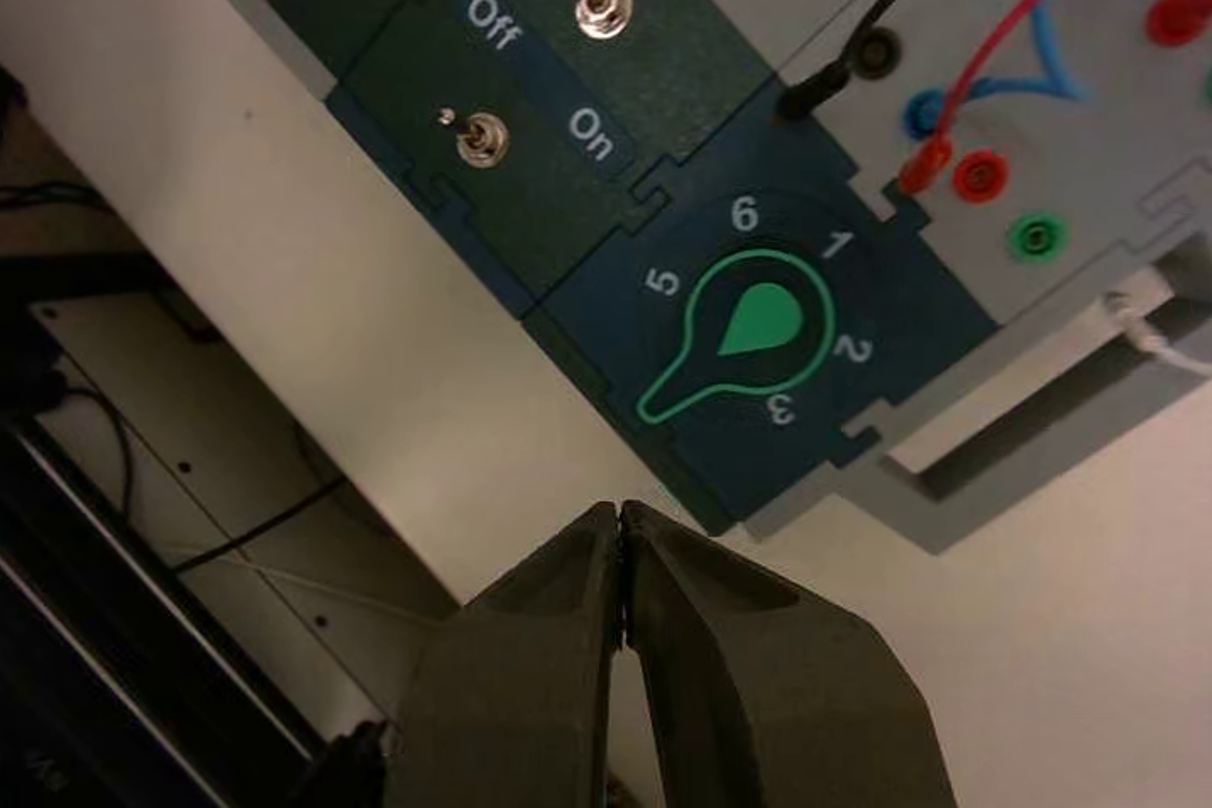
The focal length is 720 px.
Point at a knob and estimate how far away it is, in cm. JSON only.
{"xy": [742, 329], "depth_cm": 20.6}
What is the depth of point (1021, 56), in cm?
19.3
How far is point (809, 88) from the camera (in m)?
0.17
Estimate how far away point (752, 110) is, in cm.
21.1
